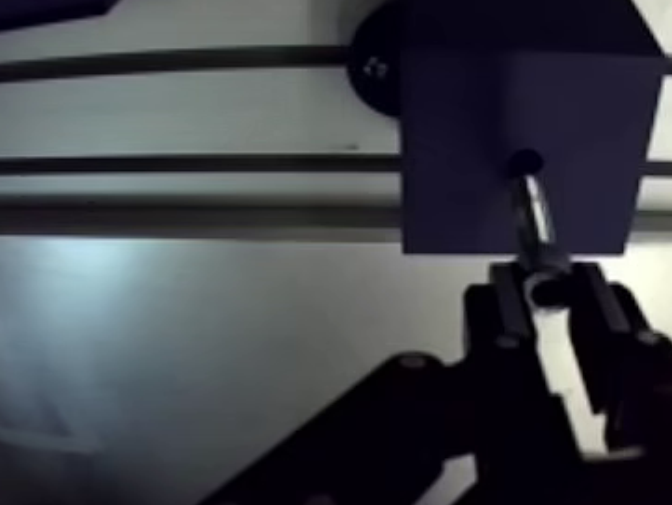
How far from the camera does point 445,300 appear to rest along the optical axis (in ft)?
1.089

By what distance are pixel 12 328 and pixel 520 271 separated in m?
0.319

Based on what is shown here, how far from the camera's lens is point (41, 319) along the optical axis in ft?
1.224

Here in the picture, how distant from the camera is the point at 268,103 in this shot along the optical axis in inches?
11.03

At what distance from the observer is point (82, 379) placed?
40.7cm

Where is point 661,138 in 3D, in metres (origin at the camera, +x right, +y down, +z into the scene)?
(0.133, -0.046, 0.269)

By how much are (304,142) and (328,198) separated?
0.102 feet

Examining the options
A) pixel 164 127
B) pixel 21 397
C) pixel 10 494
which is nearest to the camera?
pixel 164 127

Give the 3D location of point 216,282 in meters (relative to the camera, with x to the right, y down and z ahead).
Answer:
(-0.057, 0.014, 0.336)

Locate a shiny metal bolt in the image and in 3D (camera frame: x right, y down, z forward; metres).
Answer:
(533, 215), at (0.052, -0.010, 0.183)

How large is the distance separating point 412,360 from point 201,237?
203 millimetres

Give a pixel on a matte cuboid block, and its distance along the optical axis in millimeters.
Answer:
(462, 40), 187 millimeters

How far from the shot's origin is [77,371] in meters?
0.401

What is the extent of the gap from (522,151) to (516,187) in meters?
0.011

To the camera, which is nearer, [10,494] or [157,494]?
[157,494]

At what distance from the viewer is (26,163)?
0.320 m

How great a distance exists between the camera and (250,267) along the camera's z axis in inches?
12.89

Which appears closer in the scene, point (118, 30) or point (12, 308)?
point (118, 30)

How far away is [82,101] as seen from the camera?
287 mm
